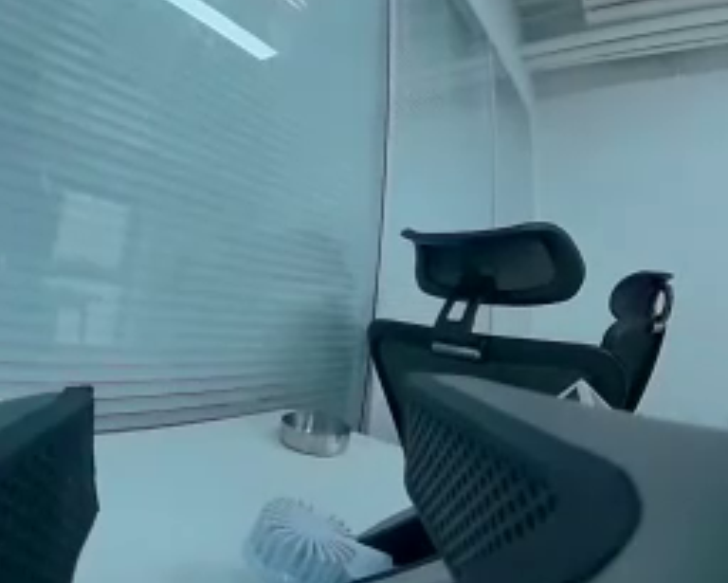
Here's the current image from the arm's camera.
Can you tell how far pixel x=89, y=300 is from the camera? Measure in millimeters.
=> 466 mm
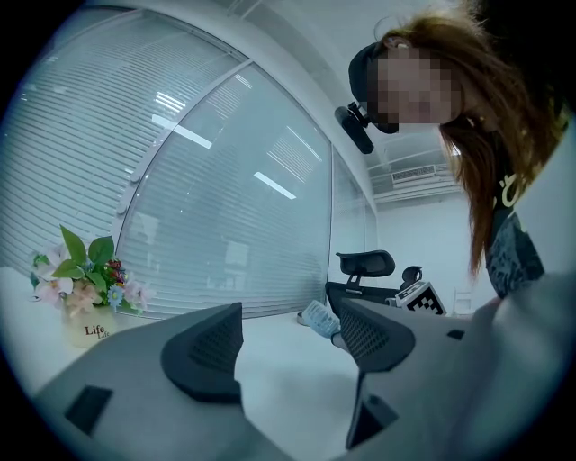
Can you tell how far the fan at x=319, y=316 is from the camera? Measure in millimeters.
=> 204 mm
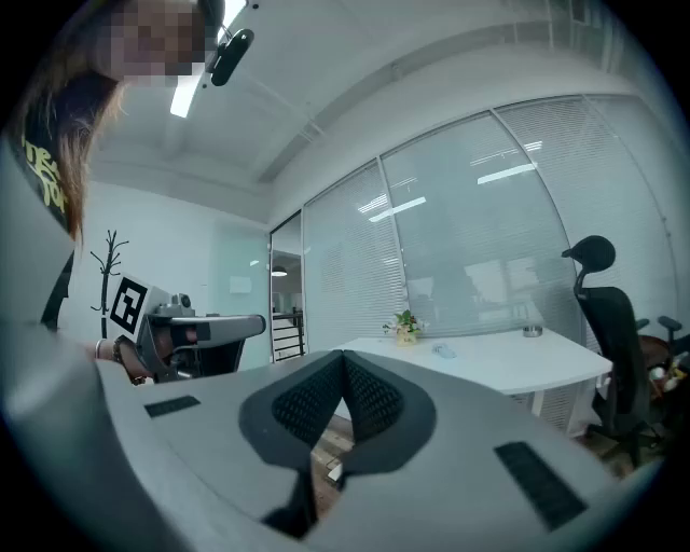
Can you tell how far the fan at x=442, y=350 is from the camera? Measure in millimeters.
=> 640 mm
